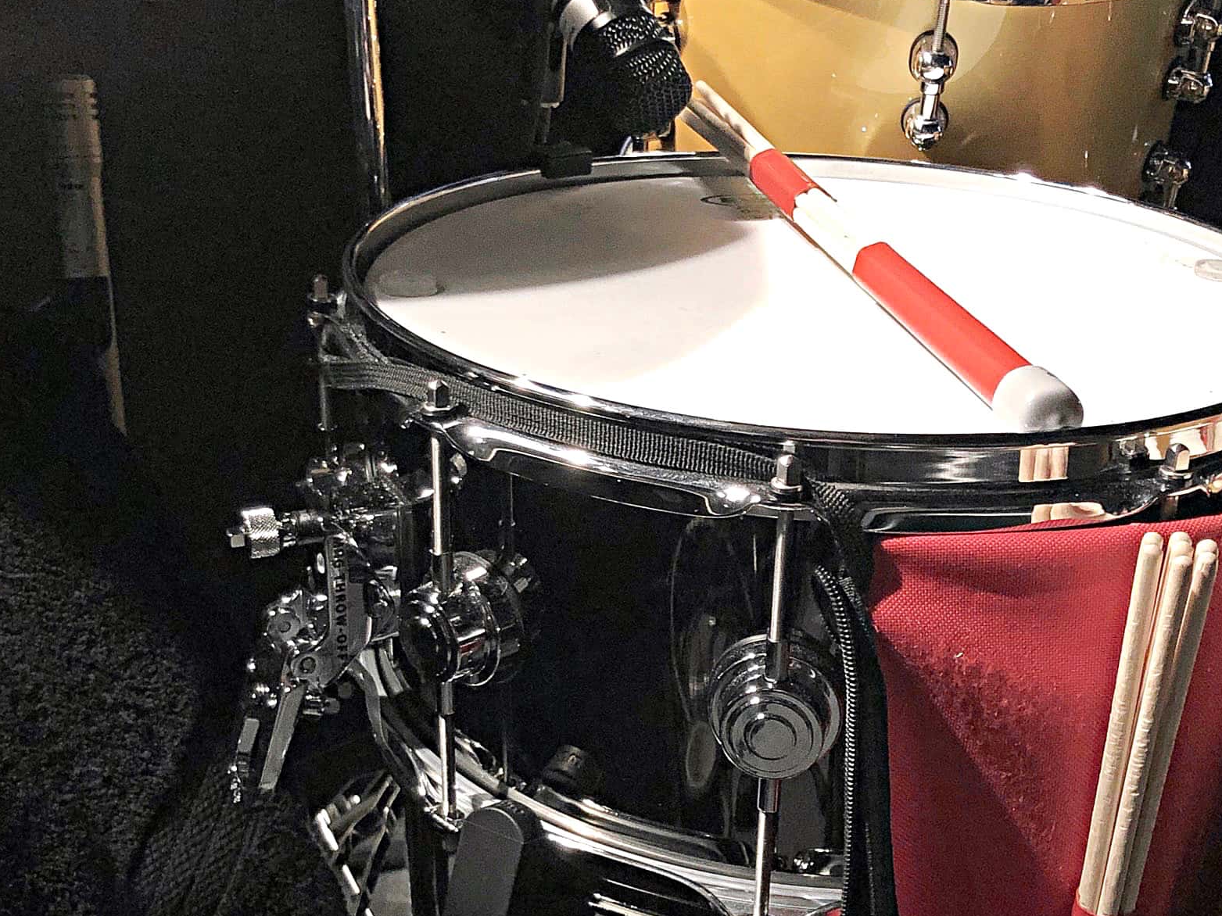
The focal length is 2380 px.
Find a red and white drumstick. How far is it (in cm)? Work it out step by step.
Pixel: (892, 280)
Endpoints: (690, 100), (1075, 427)
Size in the image = √((1075 − 690)² + (427 − 100)²) = 505 px
Physical size ≈ 18.8 cm
Distance from the camera = focal length × physical size / size in the image = 2380 × 18.8 / 505 = 88.6 cm
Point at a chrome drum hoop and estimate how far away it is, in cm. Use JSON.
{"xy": [836, 459], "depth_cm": 79.4}
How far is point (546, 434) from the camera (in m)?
0.82
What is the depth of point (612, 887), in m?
0.90
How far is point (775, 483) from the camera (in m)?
0.79
